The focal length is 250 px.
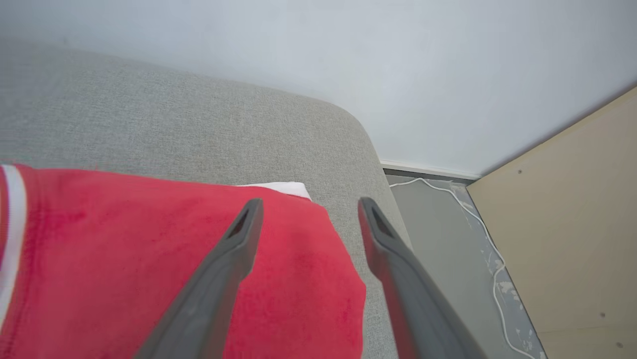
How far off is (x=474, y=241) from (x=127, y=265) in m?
1.062

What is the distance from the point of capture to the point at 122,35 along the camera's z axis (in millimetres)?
354

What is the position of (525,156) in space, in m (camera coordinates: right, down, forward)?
(0.756, -0.082, 0.864)

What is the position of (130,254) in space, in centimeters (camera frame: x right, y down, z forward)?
(-10.2, 4.1, 13.0)

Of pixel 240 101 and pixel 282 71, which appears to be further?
pixel 282 71

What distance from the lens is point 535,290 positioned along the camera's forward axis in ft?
2.676

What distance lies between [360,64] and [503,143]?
670mm

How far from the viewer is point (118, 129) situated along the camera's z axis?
0.698 ft

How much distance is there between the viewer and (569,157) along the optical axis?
2.465 feet

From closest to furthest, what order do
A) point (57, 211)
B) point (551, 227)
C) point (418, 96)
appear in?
point (57, 211)
point (418, 96)
point (551, 227)

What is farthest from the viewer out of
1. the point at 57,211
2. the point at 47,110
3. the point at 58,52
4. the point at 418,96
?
the point at 418,96

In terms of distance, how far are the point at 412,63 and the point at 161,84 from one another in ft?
1.476

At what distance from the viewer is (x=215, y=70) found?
43.4 centimetres

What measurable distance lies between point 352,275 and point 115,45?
0.480 metres

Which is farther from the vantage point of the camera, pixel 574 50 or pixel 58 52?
pixel 574 50

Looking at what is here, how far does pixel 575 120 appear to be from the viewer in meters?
0.756

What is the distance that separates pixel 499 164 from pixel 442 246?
17.20 inches

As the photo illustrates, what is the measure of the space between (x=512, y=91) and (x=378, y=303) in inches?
26.29

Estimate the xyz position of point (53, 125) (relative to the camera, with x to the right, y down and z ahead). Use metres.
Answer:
(-0.218, -0.044, 0.189)

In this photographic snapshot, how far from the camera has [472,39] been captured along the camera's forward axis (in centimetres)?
46.6

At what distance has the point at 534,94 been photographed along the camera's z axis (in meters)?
0.626

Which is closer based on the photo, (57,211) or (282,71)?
(57,211)

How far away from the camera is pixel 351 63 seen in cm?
46.9
